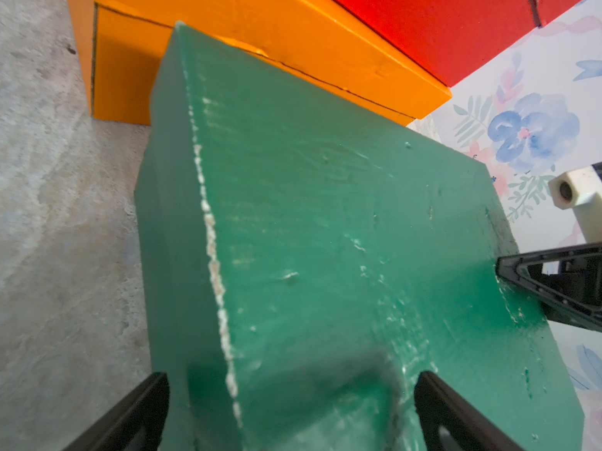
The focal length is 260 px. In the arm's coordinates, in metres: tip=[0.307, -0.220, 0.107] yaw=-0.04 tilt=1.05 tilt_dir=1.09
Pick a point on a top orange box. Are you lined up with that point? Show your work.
Top orange box: pixel (303, 35)
Where the gripper would land if lowered vertically: (294, 382)
Offset right in the image ≈ -0.003 m
Offset up in the image ≈ 0.176 m
Image right, in the arm's axes = (cos(yaw), sin(yaw)) = (cos(-0.04), sin(-0.04)) = (0.999, -0.040)
Image up, in the arm's axes = (-sin(yaw), cos(yaw)) = (0.040, 0.999)
Move = offset right × image right + offset up × image up = -0.003 × (0.999, -0.040) + 0.176 × (0.040, 0.999) = (0.004, 0.176) m
New position = tip + move = (0.307, -0.220) + (0.004, 0.176) = (0.311, -0.044) m
Length of the move = √(0.004² + 0.176²) = 0.176 m
Lined up (within 0.02 m)? 0.176 ≥ 0.02, so no
